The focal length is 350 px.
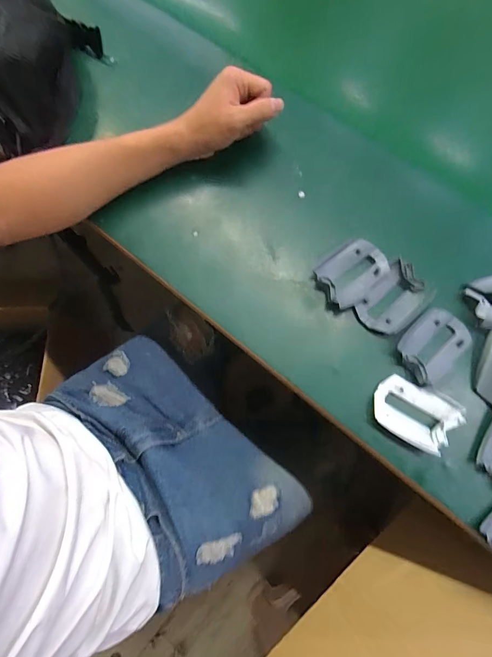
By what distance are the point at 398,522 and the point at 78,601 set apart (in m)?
0.389

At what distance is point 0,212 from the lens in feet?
1.172

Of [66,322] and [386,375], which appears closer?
[386,375]

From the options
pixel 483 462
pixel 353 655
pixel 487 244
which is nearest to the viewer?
pixel 483 462

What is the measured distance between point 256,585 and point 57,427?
2.531ft

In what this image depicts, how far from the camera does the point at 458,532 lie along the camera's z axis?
1.364ft

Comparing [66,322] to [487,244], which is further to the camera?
[66,322]

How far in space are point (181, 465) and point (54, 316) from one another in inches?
27.79

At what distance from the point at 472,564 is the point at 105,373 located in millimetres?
507

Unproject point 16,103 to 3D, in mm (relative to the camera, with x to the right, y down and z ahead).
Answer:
(-273, -264, 427)

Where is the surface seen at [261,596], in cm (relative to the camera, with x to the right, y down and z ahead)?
(3.8, 69.0, 85.5)

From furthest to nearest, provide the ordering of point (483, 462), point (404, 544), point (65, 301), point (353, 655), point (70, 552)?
point (65, 301)
point (404, 544)
point (353, 655)
point (483, 462)
point (70, 552)

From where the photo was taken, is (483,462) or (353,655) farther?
(353,655)

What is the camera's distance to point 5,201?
357 mm

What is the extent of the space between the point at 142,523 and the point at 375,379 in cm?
29.7

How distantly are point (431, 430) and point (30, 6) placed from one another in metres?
0.650

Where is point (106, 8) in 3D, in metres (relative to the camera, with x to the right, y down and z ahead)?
(-0.201, -0.456, 0.531)

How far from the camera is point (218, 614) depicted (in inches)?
33.02

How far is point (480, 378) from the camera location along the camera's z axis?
36.2cm

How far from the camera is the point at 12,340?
1.065 meters

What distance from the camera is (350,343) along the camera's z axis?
387 mm

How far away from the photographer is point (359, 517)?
0.888 m

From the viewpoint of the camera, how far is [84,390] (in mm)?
465
